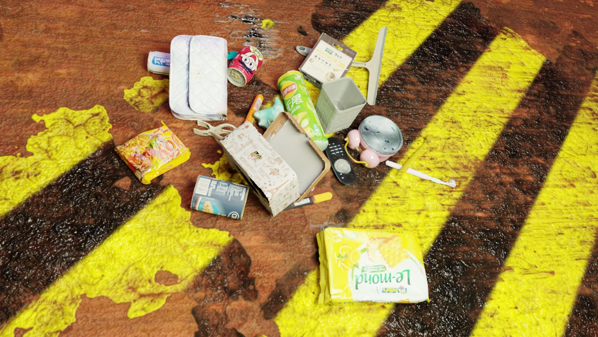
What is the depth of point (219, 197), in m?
0.87
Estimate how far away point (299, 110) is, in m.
1.04
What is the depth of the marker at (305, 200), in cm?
98.8
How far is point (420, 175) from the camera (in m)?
1.09
